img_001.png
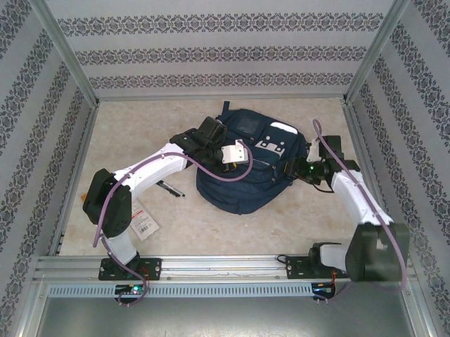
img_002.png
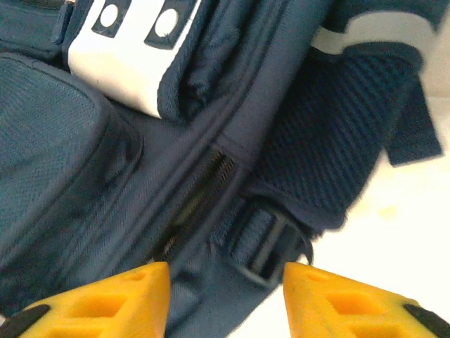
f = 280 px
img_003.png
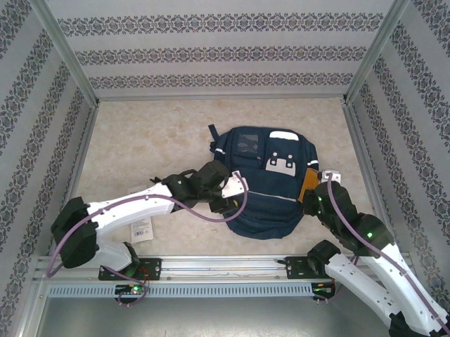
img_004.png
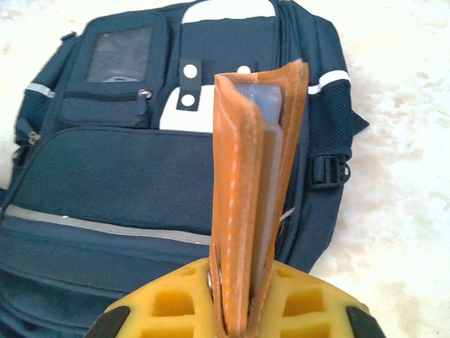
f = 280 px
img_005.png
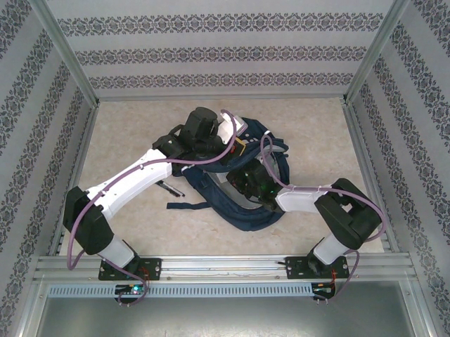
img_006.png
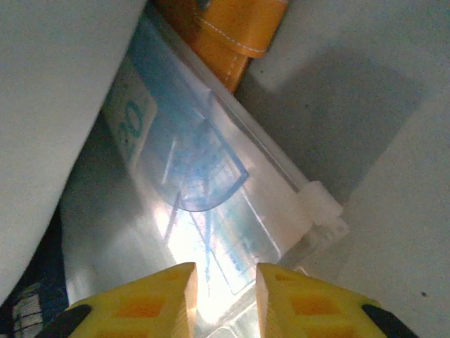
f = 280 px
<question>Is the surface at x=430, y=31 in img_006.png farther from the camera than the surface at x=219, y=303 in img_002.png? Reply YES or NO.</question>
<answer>NO</answer>
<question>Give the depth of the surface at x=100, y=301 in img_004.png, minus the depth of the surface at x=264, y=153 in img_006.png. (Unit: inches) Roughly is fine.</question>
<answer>5 inches</answer>
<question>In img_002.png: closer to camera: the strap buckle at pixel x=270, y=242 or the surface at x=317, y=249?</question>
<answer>The strap buckle at pixel x=270, y=242</answer>
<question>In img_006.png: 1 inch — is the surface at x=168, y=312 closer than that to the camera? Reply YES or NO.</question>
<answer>NO</answer>
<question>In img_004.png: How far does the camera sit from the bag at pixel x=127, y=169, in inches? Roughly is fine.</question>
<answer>Roughly 11 inches</answer>
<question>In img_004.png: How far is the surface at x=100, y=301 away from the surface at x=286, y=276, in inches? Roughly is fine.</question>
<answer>Roughly 8 inches</answer>
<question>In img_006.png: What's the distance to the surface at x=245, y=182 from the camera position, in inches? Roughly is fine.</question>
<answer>Roughly 4 inches</answer>
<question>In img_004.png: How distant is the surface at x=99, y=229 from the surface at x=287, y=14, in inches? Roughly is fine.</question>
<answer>Roughly 12 inches</answer>
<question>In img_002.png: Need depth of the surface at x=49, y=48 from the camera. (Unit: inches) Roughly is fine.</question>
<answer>Roughly 8 inches</answer>
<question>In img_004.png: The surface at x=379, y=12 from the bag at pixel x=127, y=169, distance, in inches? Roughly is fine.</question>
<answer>Roughly 15 inches</answer>
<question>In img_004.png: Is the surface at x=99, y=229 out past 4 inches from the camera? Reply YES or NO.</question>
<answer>YES</answer>
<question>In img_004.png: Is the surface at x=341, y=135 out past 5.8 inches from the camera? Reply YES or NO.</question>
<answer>YES</answer>
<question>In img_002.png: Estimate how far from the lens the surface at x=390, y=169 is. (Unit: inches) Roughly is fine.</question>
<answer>Roughly 6 inches</answer>
